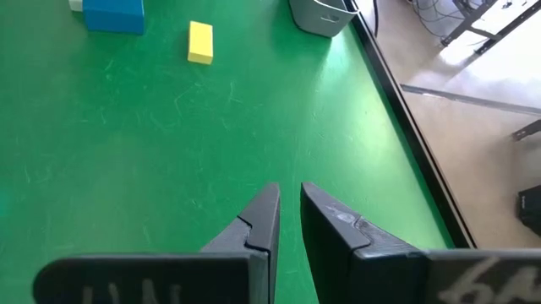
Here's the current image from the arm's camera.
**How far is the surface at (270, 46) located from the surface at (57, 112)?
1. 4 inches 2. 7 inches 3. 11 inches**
3

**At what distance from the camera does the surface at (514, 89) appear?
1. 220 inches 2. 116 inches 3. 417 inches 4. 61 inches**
2

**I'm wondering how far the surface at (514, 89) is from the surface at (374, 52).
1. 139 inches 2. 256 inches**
1

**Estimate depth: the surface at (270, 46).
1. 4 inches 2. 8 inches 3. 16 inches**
3

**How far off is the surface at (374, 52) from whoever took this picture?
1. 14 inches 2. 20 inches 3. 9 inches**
2

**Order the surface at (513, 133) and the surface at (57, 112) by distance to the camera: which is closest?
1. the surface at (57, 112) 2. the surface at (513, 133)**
1

